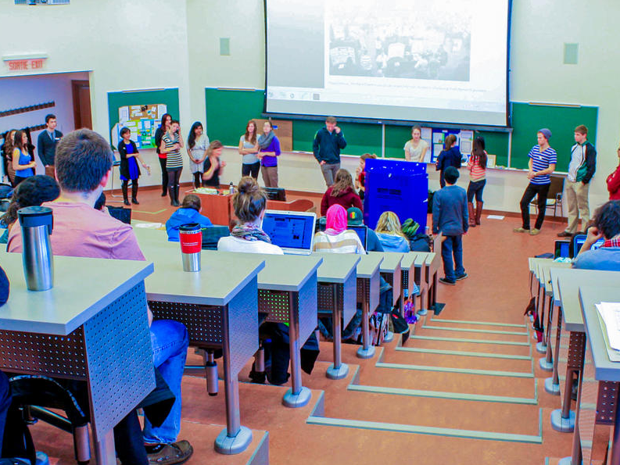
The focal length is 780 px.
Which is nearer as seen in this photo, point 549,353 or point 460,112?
point 549,353

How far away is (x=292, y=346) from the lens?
12.5 feet

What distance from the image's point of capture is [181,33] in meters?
13.6

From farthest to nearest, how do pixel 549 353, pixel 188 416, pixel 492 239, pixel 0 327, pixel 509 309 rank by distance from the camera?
pixel 492 239 → pixel 509 309 → pixel 549 353 → pixel 188 416 → pixel 0 327

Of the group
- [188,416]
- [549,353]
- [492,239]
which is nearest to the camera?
[188,416]

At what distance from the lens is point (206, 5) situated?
13415 millimetres

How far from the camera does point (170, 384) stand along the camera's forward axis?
2926mm

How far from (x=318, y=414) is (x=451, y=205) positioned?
18.2 ft

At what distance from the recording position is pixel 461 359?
6.13 metres

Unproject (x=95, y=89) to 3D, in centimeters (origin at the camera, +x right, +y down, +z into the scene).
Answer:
(-352, -234, 1277)

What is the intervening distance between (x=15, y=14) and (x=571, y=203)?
8.62 metres

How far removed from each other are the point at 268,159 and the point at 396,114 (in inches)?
85.6

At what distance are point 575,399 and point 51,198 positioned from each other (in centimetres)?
283

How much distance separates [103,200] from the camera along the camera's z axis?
10.0 ft

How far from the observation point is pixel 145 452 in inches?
107

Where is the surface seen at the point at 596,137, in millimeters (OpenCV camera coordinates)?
(4145, -1369, 11699)

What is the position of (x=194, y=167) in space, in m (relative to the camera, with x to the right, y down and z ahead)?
(-1.93, -1.07, 12.99)

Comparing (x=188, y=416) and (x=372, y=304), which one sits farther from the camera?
(x=372, y=304)

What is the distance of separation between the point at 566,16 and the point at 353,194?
5.20 m

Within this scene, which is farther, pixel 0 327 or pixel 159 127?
pixel 159 127

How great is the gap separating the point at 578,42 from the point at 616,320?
1029cm

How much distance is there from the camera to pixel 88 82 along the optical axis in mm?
13651

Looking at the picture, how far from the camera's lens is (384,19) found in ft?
41.0
